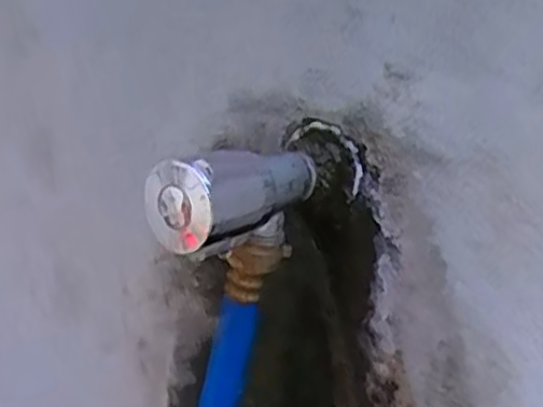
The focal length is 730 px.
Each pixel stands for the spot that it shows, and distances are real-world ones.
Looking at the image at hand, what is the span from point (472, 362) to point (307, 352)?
0.269 feet

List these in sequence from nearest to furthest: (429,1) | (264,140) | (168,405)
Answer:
(429,1), (264,140), (168,405)

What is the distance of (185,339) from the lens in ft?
1.276

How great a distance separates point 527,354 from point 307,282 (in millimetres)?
93

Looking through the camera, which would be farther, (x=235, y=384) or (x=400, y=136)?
(x=235, y=384)

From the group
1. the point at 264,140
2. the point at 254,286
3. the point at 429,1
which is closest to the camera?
the point at 429,1

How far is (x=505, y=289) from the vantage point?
264 mm

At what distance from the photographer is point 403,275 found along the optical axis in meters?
0.290

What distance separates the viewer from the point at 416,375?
11.80 inches

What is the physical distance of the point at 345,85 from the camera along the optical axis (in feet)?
0.921

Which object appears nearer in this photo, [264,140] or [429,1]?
[429,1]

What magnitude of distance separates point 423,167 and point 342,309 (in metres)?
0.076

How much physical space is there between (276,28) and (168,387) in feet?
0.697

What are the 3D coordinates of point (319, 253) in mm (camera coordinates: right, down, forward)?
(20, 21, 303)

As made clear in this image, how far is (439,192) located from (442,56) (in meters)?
0.049

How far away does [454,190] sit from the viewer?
0.265 metres

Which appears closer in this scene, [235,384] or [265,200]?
[265,200]

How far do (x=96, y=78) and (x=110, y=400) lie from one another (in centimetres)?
20.0

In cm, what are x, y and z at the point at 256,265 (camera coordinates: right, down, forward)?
(-0.5, 2.3, 27.4)

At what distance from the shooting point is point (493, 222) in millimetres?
260

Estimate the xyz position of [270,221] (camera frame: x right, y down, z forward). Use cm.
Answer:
(0.0, 0.6, 26.4)

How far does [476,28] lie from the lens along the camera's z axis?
0.807 feet

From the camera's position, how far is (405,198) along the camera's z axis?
27.8 cm
